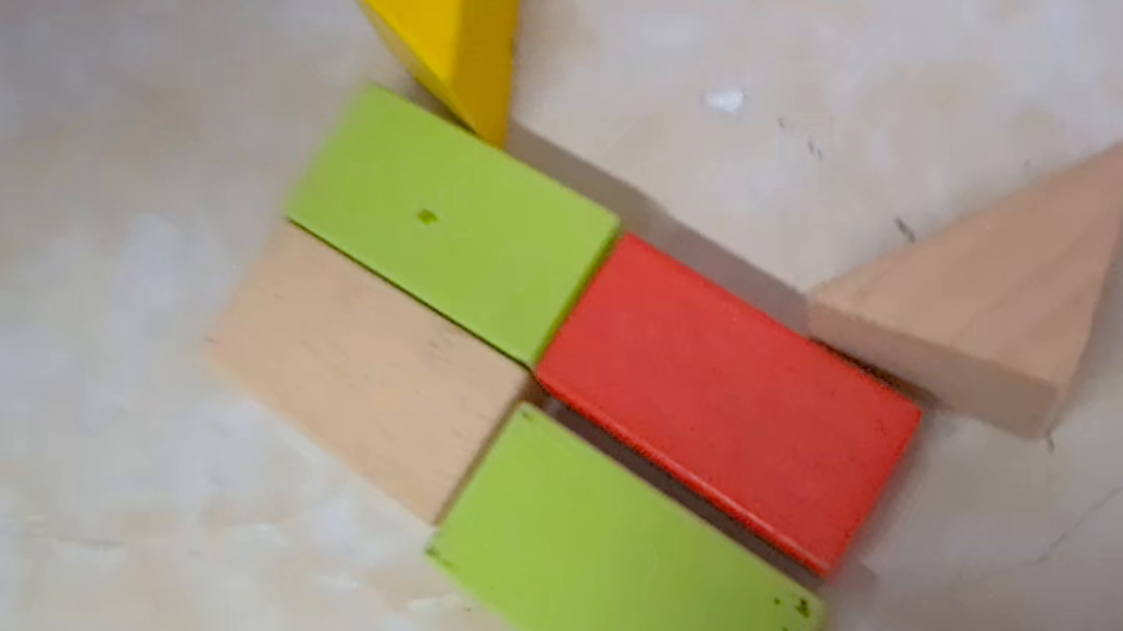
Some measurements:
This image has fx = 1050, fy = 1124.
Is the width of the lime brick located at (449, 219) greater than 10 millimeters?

Yes.

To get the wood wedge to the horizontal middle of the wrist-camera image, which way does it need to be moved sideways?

left

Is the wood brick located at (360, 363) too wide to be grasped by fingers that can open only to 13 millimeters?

Yes.

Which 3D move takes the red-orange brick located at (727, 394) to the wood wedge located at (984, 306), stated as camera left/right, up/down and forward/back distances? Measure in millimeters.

37 right, then 12 up, then 19 back

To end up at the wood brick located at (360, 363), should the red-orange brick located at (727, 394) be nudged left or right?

left

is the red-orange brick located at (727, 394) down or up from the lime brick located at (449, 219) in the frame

down

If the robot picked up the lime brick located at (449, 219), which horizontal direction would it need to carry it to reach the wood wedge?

right

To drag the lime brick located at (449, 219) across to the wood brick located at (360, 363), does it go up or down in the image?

down

